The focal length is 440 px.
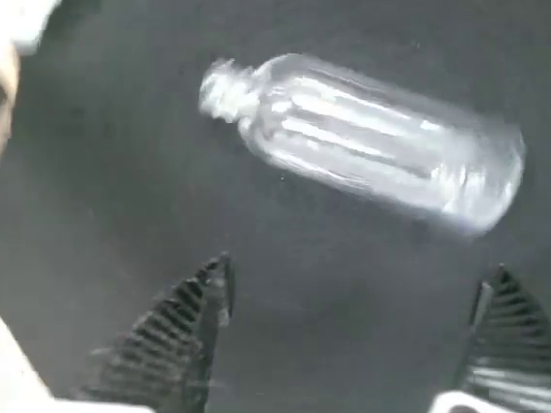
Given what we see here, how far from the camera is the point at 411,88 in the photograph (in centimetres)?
18.3

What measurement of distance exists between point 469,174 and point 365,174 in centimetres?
4.5

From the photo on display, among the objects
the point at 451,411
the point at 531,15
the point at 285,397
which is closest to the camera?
the point at 451,411

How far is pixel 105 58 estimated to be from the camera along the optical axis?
7.23 inches

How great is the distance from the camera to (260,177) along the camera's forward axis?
20.6cm

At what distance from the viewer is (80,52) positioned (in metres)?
0.182

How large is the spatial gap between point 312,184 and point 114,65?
0.100 metres

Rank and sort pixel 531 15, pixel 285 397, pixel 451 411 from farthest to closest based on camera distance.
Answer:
1. pixel 285 397
2. pixel 531 15
3. pixel 451 411

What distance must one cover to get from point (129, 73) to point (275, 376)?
176 mm

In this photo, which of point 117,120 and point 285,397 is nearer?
point 117,120

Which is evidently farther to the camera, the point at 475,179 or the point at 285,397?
the point at 285,397

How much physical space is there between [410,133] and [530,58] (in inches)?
2.02

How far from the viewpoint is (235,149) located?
0.659 ft

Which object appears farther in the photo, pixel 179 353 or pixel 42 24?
pixel 42 24

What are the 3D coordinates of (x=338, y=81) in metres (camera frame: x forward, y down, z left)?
(0.186, -0.052, -0.026)

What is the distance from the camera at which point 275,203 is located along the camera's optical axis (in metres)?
0.210

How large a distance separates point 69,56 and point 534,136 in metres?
0.196

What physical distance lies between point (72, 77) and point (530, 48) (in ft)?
0.608

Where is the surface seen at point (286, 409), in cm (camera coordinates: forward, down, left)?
(25.6, 11.9, -0.6)

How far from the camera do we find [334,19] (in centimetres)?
17.3

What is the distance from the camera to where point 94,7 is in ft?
0.564

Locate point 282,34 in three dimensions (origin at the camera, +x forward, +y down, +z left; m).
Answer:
(0.178, -0.069, -0.003)

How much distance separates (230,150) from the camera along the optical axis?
20.1 centimetres
